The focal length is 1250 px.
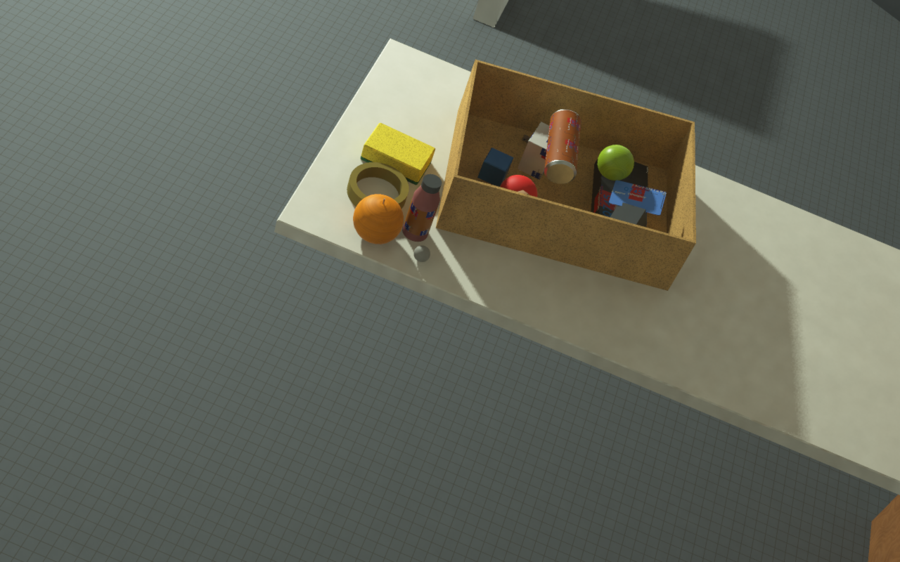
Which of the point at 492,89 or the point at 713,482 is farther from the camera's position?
the point at 713,482

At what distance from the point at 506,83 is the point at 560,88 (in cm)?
9.3

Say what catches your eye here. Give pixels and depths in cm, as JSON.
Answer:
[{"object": "ball", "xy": [422, 253], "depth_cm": 196.1}, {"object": "sponge", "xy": [398, 152], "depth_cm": 208.0}]

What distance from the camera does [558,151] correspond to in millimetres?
2052

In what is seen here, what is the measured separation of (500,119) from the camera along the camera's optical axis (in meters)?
2.236

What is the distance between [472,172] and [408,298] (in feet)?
2.734

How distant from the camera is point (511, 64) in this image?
3597mm

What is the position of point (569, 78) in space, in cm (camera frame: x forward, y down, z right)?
(362.4, -58.7, 34.5)

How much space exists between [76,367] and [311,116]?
987 mm

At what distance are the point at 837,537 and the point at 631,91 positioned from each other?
1457mm

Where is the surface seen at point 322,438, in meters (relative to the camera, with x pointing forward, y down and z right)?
(2.622, 0.330, -0.267)

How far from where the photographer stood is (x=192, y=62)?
327.0 cm

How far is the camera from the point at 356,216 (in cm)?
194.6

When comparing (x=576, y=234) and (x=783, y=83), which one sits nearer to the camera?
(x=576, y=234)

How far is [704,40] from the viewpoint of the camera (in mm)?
3921

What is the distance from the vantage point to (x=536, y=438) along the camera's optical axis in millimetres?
2760

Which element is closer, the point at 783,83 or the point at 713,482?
the point at 713,482

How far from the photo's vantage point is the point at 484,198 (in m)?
1.975
